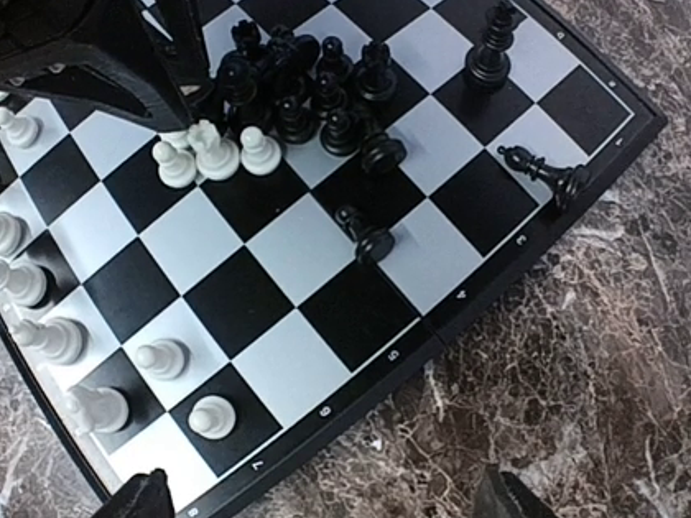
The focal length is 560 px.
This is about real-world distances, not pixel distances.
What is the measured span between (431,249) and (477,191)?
0.029 m

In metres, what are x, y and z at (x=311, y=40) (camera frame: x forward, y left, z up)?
(0.216, 0.013, 0.088)

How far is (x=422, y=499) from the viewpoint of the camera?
205 mm

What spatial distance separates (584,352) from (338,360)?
10.0cm

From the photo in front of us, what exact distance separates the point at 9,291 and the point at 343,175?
14.4 cm

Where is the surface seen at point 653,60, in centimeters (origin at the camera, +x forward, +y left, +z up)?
(24.1, -15.5, 9.6)

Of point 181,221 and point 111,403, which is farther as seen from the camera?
point 181,221

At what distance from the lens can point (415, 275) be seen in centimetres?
20.8

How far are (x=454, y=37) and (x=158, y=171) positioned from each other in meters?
0.139

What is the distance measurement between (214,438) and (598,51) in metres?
0.227

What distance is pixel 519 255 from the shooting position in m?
0.207

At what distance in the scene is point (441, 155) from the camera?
8.55 inches

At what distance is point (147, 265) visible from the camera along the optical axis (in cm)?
21.3

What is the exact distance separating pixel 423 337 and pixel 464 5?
0.147 meters

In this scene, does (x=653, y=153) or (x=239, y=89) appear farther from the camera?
(x=653, y=153)

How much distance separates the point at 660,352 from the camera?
0.212 metres

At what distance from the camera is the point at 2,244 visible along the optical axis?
0.210 meters

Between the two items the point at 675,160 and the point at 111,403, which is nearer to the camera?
the point at 111,403

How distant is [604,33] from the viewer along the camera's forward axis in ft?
0.804

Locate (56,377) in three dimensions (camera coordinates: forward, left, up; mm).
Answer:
(205, 116, -50)

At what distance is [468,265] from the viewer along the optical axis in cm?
20.8
